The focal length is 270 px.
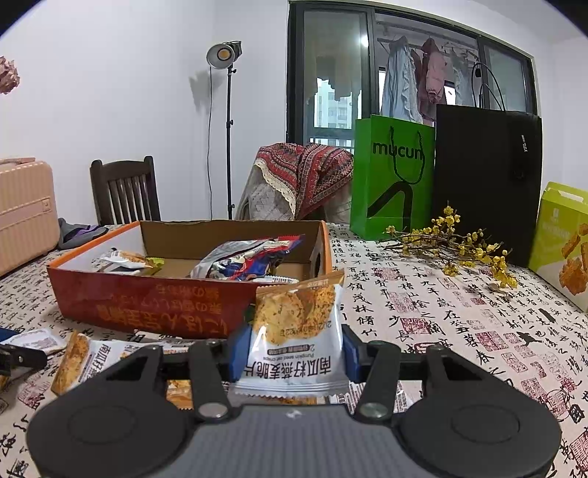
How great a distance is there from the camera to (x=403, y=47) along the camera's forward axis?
1872 millimetres

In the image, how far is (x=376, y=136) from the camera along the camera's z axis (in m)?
0.489

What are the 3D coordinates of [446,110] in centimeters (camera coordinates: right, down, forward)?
(32.9, -33.7, 45.5)

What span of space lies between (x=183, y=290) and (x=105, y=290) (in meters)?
0.094

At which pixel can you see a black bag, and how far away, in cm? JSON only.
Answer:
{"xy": [485, 180], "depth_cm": 43.9}

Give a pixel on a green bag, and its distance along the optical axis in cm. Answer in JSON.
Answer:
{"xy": [393, 177], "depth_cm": 52.5}

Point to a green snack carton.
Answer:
(566, 246)

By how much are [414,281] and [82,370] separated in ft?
1.342

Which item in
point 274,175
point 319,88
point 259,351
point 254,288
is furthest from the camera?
point 319,88

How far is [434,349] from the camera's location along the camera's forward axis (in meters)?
0.084

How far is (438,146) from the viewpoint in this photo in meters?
0.493

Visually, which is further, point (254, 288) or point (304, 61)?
point (304, 61)

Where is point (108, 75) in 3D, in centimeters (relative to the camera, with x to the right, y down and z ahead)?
(-74.8, -76.5, 70.1)

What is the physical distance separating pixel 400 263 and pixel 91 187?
1027mm

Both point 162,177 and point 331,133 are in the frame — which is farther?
point 331,133

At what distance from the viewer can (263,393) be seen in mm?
110

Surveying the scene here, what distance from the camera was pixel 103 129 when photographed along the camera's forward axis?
2.554ft

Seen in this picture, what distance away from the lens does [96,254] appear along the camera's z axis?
12.57 inches

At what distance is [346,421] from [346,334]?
70 mm

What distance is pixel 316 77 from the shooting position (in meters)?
1.774
